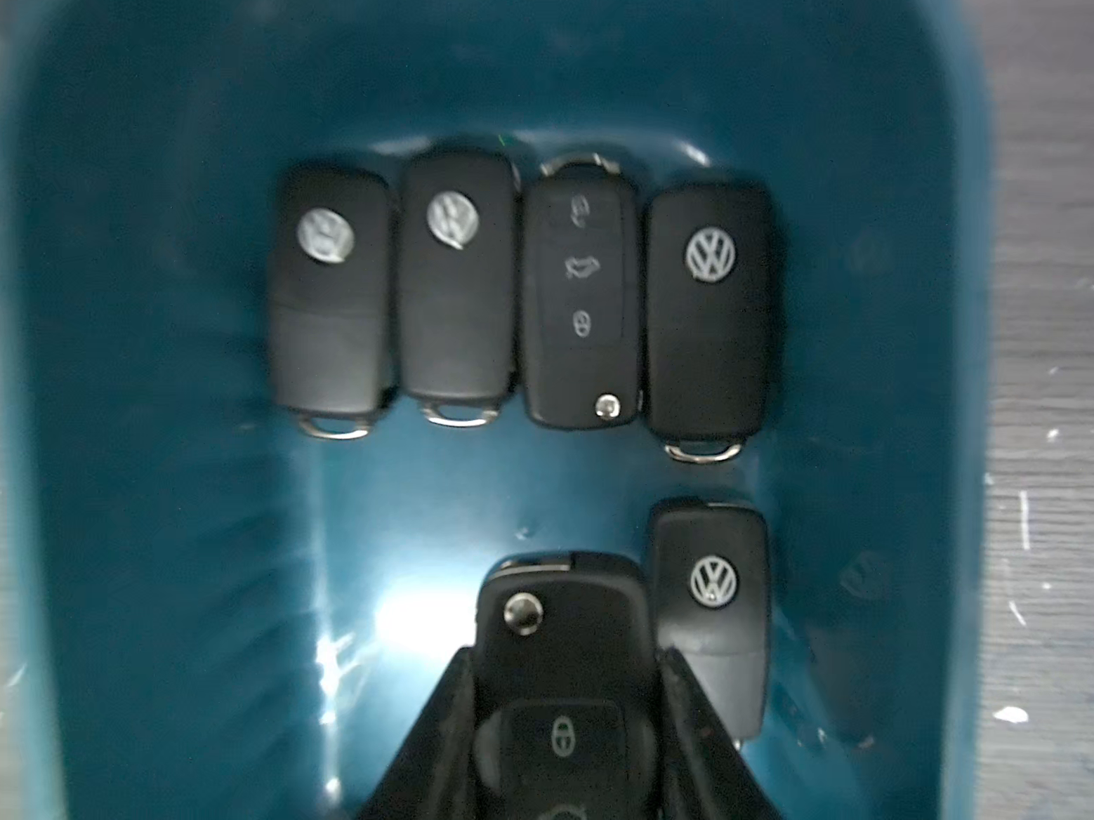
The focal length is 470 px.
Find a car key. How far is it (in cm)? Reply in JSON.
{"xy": [328, 283], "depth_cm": 11.5}
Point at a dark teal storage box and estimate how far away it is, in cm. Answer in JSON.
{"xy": [234, 558], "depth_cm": 12.2}
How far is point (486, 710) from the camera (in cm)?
7.4
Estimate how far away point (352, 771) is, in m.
0.146
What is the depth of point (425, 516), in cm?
14.0
